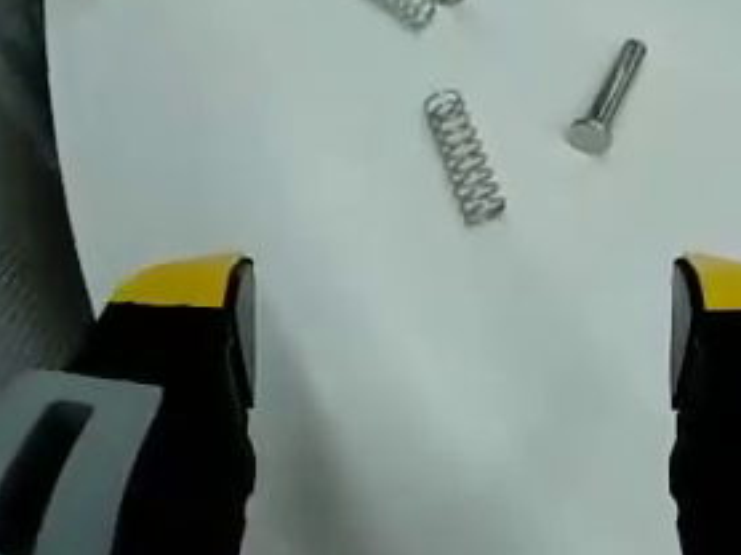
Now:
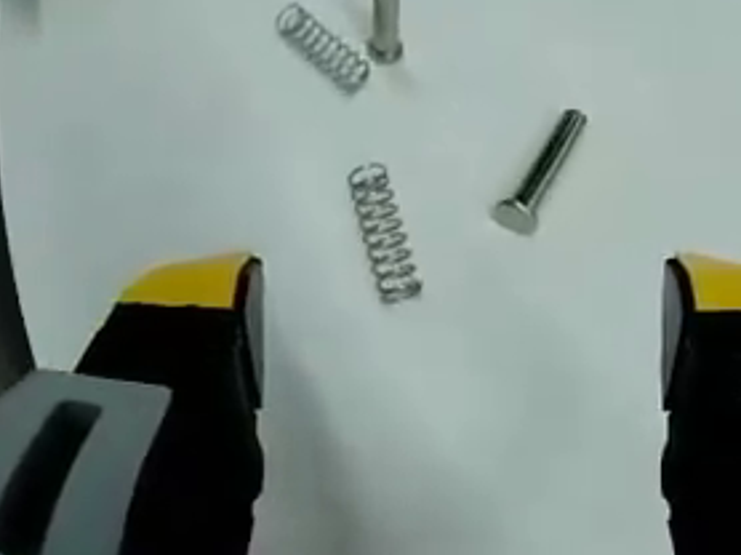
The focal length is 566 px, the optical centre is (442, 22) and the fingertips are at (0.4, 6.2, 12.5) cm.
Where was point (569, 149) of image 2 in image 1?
[633, 75]
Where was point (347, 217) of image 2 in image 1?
[424, 146]
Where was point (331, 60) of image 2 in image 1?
[397, 1]
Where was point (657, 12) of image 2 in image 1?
out of view
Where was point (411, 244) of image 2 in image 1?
[491, 165]
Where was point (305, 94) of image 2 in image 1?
[370, 36]
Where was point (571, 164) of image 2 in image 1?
[635, 89]
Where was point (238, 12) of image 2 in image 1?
out of view
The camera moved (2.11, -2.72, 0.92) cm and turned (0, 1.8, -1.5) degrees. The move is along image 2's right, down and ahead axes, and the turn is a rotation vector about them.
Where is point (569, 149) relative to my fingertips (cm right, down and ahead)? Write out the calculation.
Match in image 1: (633, 75)
Lens distortion: small
Without the rotation = (633, 75) rotated by (0, -1.8, 1.5) degrees = (612, 79)
Parallax in y = 79 − 149 = -70 px
Pixels from centre = 79 − 22 = 57 px
Depth = (focal length × move down − pixels from centre × move ahead) ÷ parallax = (566 × (-2.72) − 57 × 0.92) ÷ (-70) = (-1539.52 − 52.44) ÷ (-70) = -1591.96 ÷ (-70) = 22.7 cm
Right of the camera ≈ 5.3 cm
Down from the camera ≈ 5.3 cm
From the fingertips = (right, down, depth) − fingertips = (5.3, 5.3, 22.7) − (0.4, 6.2, 12.5) = (4.9, -0.9, 10.2) cm
Between the fingers? no
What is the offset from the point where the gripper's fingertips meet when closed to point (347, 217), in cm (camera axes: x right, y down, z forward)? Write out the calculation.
Match in image 1: (424, 146)
Lens distortion: too large to triangulate
Depth by eye ≈ 20.1 cm
Right of the camera ≈ -3.6 cm
Down from the camera ≈ 7.3 cm
From the fingertips = (right, down, depth) − fingertips = (-3.6, 7.3, 20.1) − (0.4, 6.2, 12.5) = (-4.0, 1.1, 7.6) cm
Between the fingers? no
